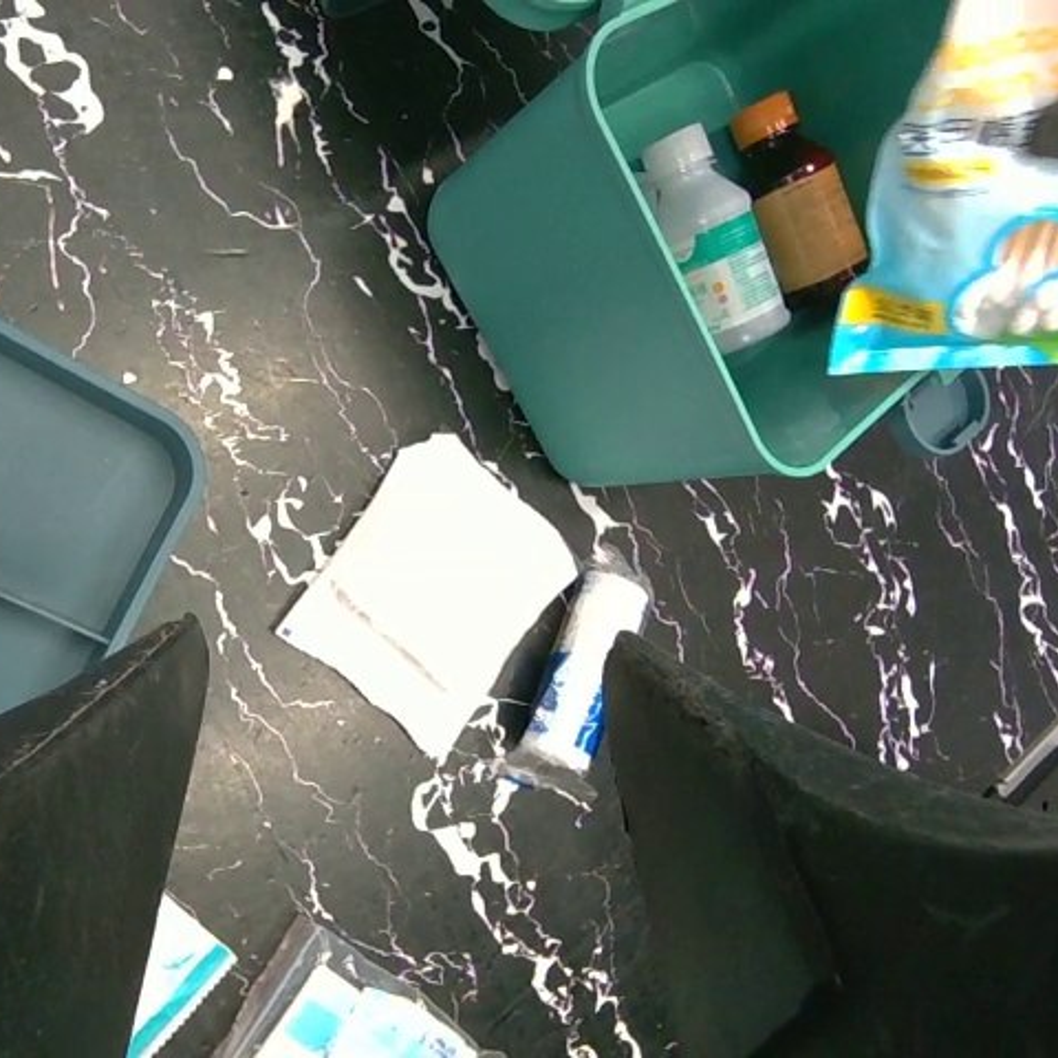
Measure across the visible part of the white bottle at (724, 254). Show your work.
True size ~ 9.8 cm
Edges: (670, 136), (763, 338)
Apparent size = sqrt((763 - 670)**2 + (338 - 136)**2) = 222 px
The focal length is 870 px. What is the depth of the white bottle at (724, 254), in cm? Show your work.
Distance = focal length * true size / apparent size = 870 * 9.8 / 222 = 38.4 cm
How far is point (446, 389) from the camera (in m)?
0.369
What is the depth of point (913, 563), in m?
0.493
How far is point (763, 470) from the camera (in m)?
0.287
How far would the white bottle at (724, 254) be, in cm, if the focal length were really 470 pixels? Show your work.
Distance = focal length * true size / apparent size = 470 * 9.8 / 222 = 20.7 cm
